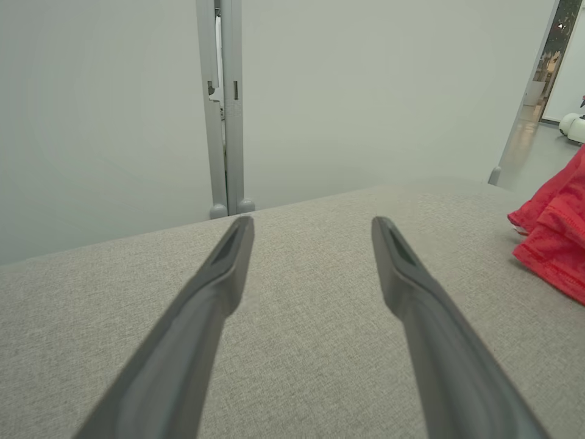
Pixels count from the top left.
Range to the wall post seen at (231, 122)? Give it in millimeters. 614 mm
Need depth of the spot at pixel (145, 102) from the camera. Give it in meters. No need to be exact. 0.52 m
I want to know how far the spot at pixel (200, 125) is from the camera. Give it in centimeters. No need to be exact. 59 cm
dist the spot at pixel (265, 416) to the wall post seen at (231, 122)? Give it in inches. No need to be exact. 22 in
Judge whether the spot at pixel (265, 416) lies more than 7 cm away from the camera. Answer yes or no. yes
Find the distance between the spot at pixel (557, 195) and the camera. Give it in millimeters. 299 mm
